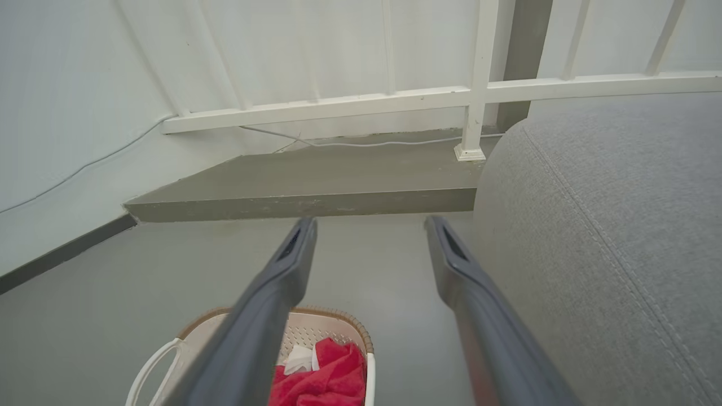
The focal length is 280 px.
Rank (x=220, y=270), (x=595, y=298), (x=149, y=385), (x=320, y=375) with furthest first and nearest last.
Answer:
(x=220, y=270), (x=149, y=385), (x=320, y=375), (x=595, y=298)

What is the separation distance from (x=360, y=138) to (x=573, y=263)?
2.530ft

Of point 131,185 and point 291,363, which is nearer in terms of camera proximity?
point 291,363

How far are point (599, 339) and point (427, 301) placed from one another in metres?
0.343

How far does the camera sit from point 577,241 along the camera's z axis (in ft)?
0.721

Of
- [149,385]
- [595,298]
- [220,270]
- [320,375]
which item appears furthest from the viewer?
[220,270]

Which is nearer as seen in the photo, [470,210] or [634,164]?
[634,164]

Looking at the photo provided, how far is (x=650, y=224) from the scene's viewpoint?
190 millimetres

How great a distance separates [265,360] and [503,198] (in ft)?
1.115

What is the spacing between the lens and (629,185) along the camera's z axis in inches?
8.63

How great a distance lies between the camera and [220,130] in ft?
2.826

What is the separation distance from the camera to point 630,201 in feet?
0.687

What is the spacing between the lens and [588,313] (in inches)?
7.56

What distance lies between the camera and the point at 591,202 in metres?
0.228

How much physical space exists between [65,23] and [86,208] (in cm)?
45.7

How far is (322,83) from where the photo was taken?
87.8cm

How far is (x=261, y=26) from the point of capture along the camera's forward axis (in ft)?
2.588

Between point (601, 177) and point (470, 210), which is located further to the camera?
point (470, 210)

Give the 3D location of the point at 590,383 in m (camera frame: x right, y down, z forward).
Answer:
(0.153, 0.122, 0.176)

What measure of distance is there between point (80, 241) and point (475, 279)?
3.510 ft

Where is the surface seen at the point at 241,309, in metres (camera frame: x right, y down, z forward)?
(-0.030, 0.028, 0.069)

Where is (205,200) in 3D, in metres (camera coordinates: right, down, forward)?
(-0.423, 0.000, 0.746)

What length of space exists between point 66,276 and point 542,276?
1048 mm
